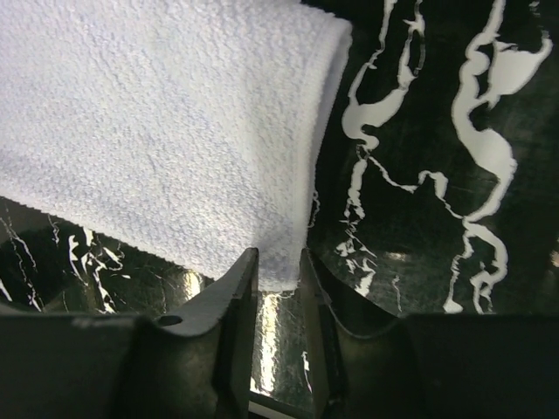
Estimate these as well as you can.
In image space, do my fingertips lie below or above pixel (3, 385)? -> above
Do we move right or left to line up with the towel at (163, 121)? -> left
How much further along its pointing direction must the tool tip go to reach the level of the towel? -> around 4.5 cm
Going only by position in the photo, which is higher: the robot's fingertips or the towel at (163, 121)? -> the towel at (163, 121)
